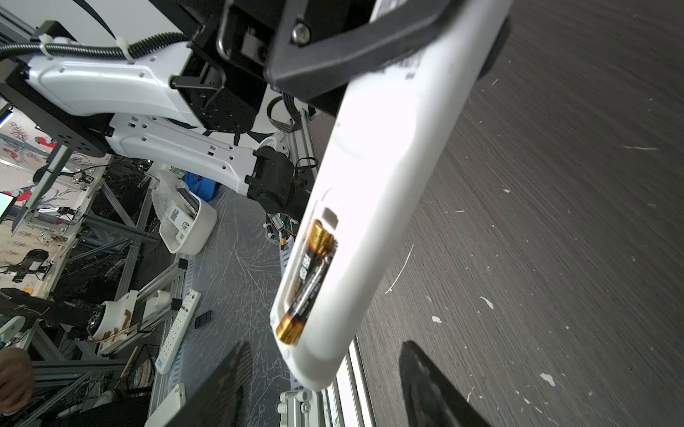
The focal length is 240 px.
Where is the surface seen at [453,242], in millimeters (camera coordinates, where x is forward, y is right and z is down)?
(322, 171, 35)

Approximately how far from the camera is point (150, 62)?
23.1cm

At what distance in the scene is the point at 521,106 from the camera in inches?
13.14

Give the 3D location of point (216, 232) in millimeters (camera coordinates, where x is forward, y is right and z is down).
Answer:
(705, -325, 47)

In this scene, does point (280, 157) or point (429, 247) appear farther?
point (280, 157)

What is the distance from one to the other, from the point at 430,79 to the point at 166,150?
388mm

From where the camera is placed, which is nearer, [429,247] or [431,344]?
[431,344]

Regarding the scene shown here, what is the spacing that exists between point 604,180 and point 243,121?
0.388 meters

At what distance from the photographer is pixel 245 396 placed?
67mm

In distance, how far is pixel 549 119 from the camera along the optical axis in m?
0.307

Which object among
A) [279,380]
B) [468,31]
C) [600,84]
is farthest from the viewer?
[279,380]

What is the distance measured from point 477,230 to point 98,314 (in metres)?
1.030

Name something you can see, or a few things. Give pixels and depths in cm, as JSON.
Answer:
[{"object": "remote control", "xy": [369, 166], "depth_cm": 7.8}]

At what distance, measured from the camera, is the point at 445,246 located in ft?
1.068

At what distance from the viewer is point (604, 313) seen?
223 mm

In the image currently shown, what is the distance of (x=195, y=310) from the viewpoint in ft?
2.017

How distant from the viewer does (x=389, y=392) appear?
11.87 inches

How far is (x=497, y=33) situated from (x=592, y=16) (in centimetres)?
44.7
